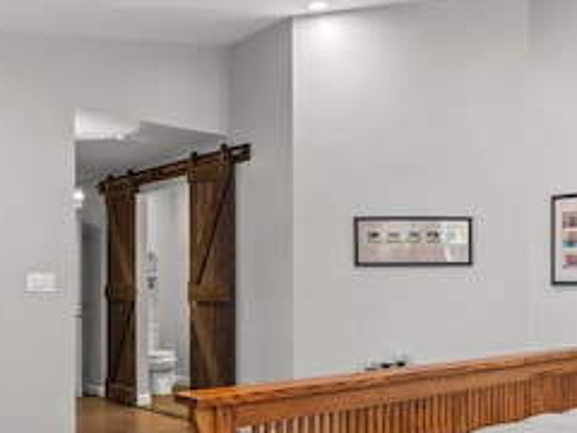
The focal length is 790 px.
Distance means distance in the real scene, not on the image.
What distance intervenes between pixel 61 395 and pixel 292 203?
6.52 ft

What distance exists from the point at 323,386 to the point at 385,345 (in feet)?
10.5

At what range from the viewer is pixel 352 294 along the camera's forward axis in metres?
5.33

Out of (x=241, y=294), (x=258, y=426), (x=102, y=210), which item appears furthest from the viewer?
(x=102, y=210)

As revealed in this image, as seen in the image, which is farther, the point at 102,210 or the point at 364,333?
the point at 102,210

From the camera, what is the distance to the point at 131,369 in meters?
7.91

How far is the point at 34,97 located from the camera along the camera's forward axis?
18.7 ft

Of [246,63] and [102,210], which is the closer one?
[246,63]

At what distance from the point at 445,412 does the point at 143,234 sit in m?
5.74

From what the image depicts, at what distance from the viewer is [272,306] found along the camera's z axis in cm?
567

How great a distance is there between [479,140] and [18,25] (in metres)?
2.95

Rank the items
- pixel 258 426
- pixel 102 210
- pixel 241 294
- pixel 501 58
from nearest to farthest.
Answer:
pixel 258 426 < pixel 501 58 < pixel 241 294 < pixel 102 210

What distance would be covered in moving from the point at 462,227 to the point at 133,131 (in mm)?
2708

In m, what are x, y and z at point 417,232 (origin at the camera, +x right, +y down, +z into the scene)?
(0.86, 0.10, 5.21)

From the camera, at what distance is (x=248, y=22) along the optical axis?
5717mm

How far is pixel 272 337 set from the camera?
5.64 metres

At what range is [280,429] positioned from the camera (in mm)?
2104

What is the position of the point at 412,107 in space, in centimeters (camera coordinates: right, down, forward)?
(83, -72, 530)

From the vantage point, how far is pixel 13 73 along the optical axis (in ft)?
18.5

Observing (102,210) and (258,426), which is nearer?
(258,426)

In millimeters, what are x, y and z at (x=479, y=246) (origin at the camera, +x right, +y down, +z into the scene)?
(1247, 191, 5056)

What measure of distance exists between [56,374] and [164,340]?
4241mm

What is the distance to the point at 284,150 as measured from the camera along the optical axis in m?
5.59
